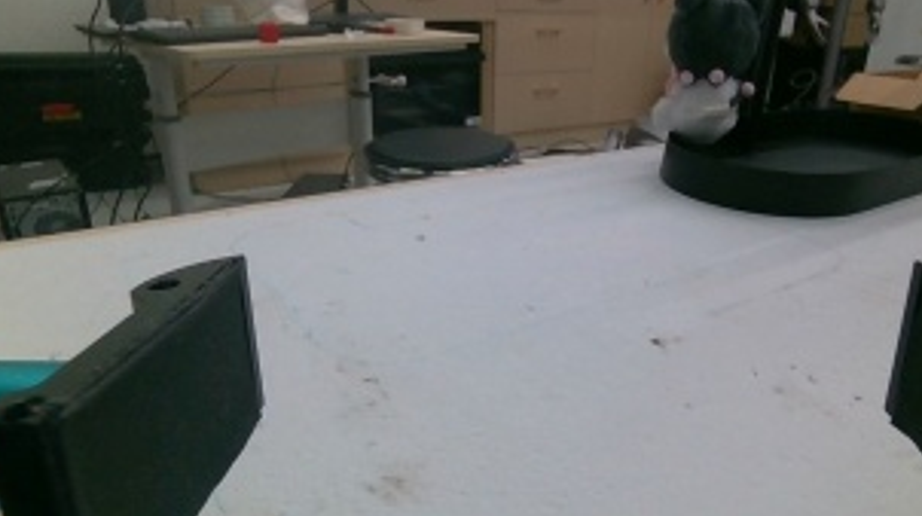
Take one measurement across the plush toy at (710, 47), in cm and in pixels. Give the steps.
Actual span ≈ 6.3 cm
Edge pixels: (669, 41), (757, 55)
Span in pixels = √((757 − 669)² + (55 − 41)²) = 89 px
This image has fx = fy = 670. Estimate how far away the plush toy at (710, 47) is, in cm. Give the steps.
Depth = focal length × actual span ÷ span in pixels = 670 × 6.3 ÷ 89 = 47.4 cm
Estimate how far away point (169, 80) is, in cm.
160.9
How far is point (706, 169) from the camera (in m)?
0.439
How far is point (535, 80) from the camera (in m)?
2.958
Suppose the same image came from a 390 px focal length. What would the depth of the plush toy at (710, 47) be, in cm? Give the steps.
Depth = focal length × actual span ÷ span in pixels = 390 × 6.3 ÷ 89 = 27.6 cm
